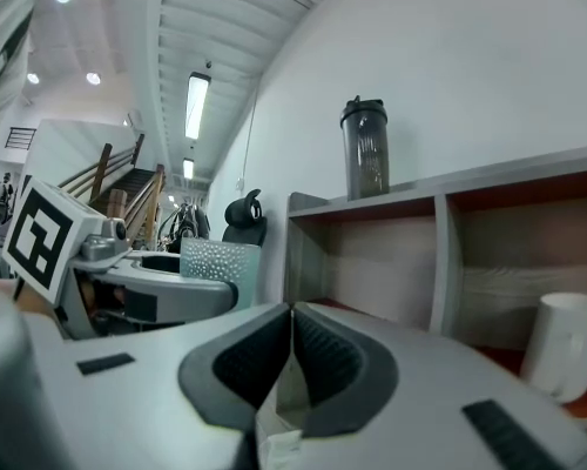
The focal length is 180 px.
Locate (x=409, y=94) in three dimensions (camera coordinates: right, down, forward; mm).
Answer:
(254, -294, 274)

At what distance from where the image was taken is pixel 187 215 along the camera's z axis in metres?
1.245

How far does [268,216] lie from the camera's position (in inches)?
32.82

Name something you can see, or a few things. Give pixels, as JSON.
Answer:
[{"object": "cup", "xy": [564, 349]}]

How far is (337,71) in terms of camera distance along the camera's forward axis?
469mm

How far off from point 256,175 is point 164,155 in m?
3.149

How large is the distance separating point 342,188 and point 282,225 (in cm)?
32.5

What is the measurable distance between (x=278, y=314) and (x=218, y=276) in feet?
0.208

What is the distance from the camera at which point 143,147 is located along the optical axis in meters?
4.139

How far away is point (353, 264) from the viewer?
0.393 meters

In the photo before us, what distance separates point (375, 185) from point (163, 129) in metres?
3.415

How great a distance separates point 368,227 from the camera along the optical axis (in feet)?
1.213

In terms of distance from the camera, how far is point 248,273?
0.145 meters

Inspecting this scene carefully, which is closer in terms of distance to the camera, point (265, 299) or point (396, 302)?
point (396, 302)

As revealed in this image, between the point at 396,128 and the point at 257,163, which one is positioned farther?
the point at 257,163

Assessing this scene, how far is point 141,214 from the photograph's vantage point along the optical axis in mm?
2594

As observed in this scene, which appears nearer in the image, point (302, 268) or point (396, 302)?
point (396, 302)

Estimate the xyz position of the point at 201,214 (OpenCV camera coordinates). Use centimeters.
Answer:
(-74.1, -15.5, 131.9)
